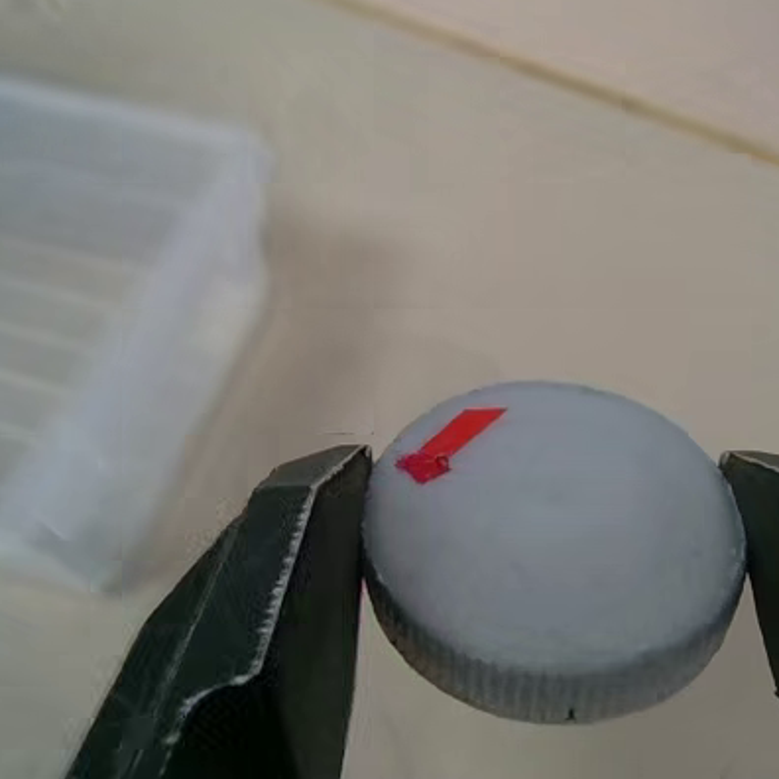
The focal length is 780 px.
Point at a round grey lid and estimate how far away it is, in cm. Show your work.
Position in the image: (559, 561)
Edges: (364, 552), (744, 552)
Size in the image = 744 - 364 = 380 px
Physical size ≈ 4.4 cm
Distance from the camera = focal length · physical size / size in the image = 780 · 4.4 / 380 = 9.0 cm
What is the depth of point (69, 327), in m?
0.19
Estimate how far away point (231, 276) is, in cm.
19.7
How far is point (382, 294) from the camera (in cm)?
20.0
